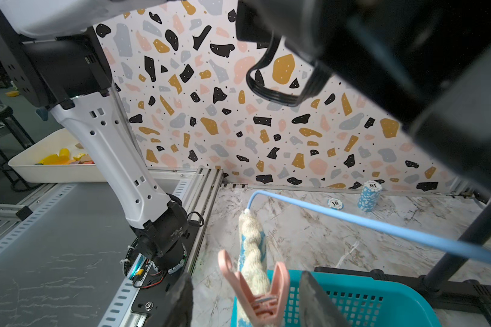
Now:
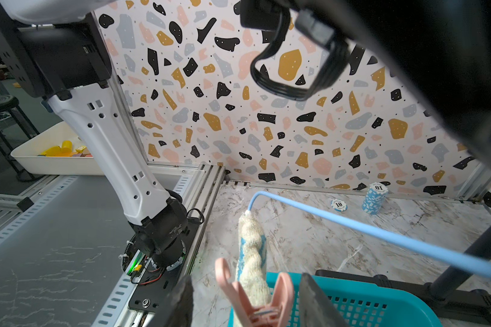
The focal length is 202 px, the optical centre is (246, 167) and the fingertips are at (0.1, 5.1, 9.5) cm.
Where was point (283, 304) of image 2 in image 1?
[280, 290]
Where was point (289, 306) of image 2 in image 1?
[285, 291]
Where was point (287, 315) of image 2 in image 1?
[285, 302]
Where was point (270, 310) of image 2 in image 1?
[269, 297]
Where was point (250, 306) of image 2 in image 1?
[252, 295]
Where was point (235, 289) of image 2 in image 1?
[237, 277]
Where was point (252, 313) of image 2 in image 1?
[253, 301]
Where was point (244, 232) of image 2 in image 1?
[244, 229]
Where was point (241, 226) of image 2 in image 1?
[241, 224]
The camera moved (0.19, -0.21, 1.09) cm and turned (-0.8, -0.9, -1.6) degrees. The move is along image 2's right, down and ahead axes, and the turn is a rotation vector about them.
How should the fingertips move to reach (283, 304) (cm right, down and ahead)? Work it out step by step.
Same point in image 1: (280, 290)
Lens distortion: small
Corrected for the turn = (280, 290) rotated by (0.8, 0.9, 1.6) degrees = (280, 287)
Parallax in y = 287 - 304 = -17 px
Pixels from centre = 287 - 167 = 120 px
Depth = (focal length * move down - pixels from centre * move ahead) / parallax = (202 * (-0.21) - 120 * 1.09) / (-17) = (-42.42 - 130.8) / (-17) = -173.22 / (-17) = 10.2 cm
Right of the camera ≈ 1.9 cm
Down from the camera ≈ 6.4 cm
From the fingertips = (right, down, depth) - fingertips = (1.9, 6.4, 10.2) - (0.1, 5.1, 9.5) = (1.8, 1.3, 0.7) cm
Between the fingers? maybe
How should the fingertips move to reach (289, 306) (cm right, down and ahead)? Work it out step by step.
Same point in image 1: (285, 291)
Lens distortion: small
Corrected for the turn = (285, 291) rotated by (0.8, 0.9, 1.6) degrees = (285, 289)
Parallax in y = 289 - 306 = -17 px
Pixels from centre = 289 - 167 = 122 px
Depth = (focal length * move down - pixels from centre * move ahead) / parallax = (202 * (-0.21) - 122 * 1.09) / (-17) = (-42.42 - 132.98) / (-17) = -175.4 / (-17) = 10.3 cm
Right of the camera ≈ 2.2 cm
Down from the camera ≈ 6.6 cm
From the fingertips = (right, down, depth) - fingertips = (2.2, 6.6, 10.3) - (0.1, 5.1, 9.5) = (2.1, 1.5, 0.8) cm
Between the fingers? maybe
